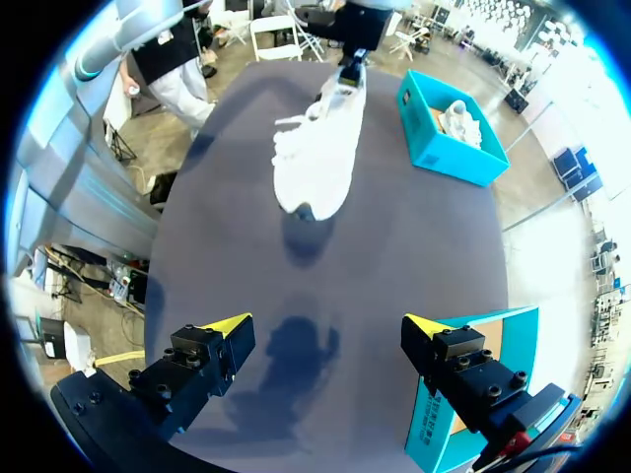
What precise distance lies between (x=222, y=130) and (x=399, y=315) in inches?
26.61

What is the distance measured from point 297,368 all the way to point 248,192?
1.272ft

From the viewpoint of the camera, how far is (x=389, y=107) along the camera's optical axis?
597 mm

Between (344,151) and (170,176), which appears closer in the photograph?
(344,151)

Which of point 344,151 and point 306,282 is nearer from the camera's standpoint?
point 344,151

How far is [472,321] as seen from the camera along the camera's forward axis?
0.269 m

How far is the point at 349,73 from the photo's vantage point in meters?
0.241

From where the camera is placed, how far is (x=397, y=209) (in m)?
0.471

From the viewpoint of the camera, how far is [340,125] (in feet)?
0.821

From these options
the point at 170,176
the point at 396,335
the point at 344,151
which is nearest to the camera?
the point at 344,151

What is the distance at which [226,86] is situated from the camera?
164.6 centimetres

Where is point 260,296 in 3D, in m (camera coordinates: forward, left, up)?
(0.379, 0.133, -0.104)

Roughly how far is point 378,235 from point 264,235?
0.242m

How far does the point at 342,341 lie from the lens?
14.63 inches

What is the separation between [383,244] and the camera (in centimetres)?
44.0

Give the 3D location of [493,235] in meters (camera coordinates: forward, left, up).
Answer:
(0.495, -0.507, 0.023)

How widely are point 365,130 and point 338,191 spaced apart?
396 mm

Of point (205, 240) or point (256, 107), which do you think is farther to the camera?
point (256, 107)

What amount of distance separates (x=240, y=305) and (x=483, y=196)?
0.755 metres

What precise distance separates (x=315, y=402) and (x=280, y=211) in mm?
410

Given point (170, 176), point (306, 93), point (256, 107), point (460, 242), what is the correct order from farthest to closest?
point (170, 176)
point (306, 93)
point (256, 107)
point (460, 242)

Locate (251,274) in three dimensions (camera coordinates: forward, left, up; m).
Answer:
(0.389, 0.153, -0.064)

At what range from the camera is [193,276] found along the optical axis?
0.369m
